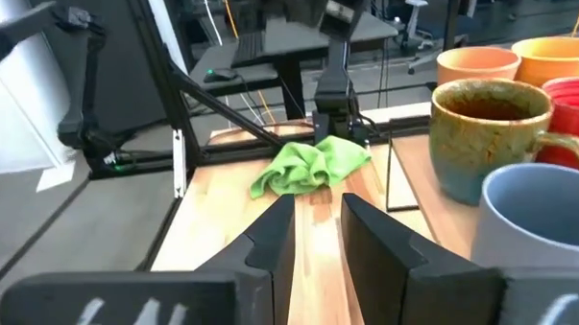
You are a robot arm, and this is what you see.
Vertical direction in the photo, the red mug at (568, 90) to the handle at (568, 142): down.
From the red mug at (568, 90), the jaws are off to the left as seen in the photo.
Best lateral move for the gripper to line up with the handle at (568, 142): right.
